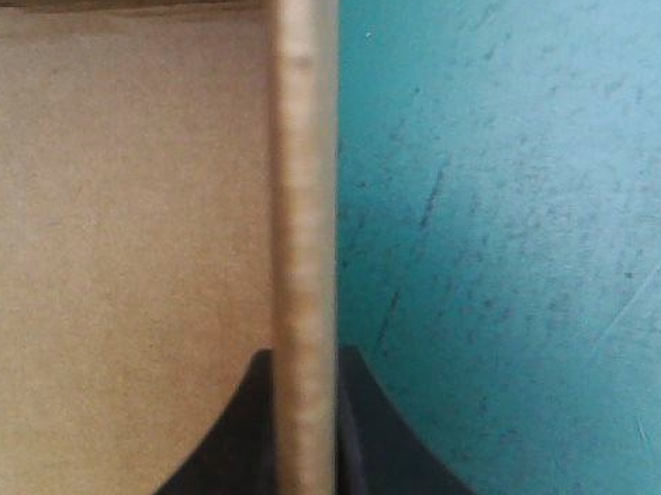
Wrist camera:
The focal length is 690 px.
the spot at pixel (380, 435) depth: 9.1cm.
the spot at pixel (574, 156) depth estimate: 28.1cm.
the spot at pixel (657, 272) depth (from camera): 26.7cm.
